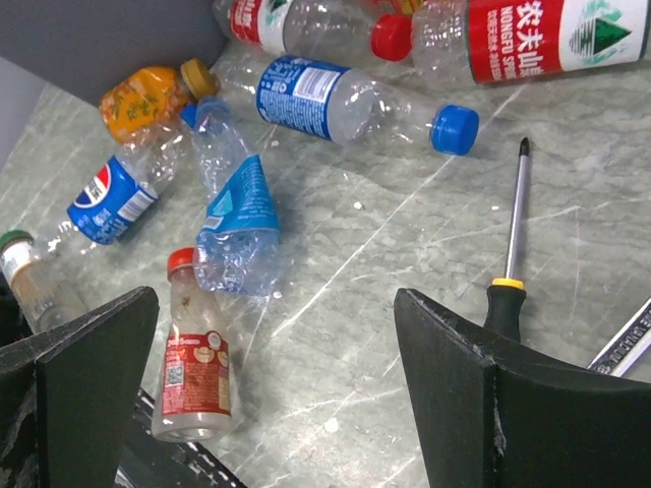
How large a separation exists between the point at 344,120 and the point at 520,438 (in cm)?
27.7

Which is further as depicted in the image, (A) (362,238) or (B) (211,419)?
(A) (362,238)

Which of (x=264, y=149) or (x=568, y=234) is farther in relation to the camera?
(x=264, y=149)

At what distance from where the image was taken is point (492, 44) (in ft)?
0.902

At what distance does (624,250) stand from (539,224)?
0.045m

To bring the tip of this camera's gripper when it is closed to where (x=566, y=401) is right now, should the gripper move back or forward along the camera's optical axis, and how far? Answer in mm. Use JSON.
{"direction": "back", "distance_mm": 90}

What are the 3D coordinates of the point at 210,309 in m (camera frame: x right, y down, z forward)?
(-0.091, 0.051, 0.339)

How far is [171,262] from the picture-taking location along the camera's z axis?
0.362 meters

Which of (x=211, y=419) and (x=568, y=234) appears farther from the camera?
(x=211, y=419)

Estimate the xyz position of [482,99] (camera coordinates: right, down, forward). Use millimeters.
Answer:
(112, -104, 324)

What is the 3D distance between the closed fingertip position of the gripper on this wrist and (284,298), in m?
0.204

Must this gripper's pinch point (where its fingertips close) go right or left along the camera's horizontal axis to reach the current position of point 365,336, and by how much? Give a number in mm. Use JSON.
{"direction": "right", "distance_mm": 44}

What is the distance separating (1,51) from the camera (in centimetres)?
40.5

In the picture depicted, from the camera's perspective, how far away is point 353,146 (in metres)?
0.363

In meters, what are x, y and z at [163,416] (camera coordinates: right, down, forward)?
(-0.109, 0.116, 0.289)

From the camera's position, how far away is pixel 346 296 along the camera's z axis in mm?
326

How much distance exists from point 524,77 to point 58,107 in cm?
62.9

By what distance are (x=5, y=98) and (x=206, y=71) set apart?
0.431 metres

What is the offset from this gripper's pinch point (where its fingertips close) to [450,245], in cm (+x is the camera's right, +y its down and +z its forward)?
(10.0, -1.7, 15.4)

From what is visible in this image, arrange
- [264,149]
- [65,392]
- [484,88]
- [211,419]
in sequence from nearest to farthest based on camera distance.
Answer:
1. [65,392]
2. [211,419]
3. [484,88]
4. [264,149]

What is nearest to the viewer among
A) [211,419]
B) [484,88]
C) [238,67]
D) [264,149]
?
[211,419]

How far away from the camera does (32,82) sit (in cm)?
66.8

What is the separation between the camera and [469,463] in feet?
0.292

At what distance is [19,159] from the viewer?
63.9 centimetres

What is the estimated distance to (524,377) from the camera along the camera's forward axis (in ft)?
0.238

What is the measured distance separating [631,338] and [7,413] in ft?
0.900

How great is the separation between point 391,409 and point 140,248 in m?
0.302
